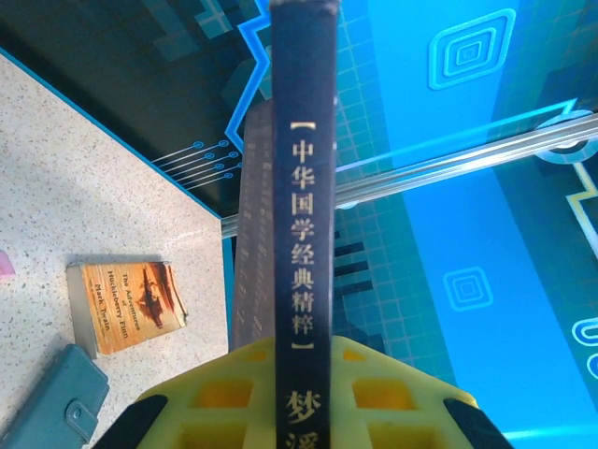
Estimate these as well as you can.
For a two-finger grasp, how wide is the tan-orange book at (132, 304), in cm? 10.5 centimeters or so.
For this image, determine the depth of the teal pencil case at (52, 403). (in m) I'd estimate 0.339 meters.
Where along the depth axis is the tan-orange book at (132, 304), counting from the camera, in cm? The camera is 46.5 centimeters from the tan-orange book at (132, 304).
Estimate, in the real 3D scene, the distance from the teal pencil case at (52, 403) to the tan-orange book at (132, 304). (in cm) Looks like 14.3 centimeters.
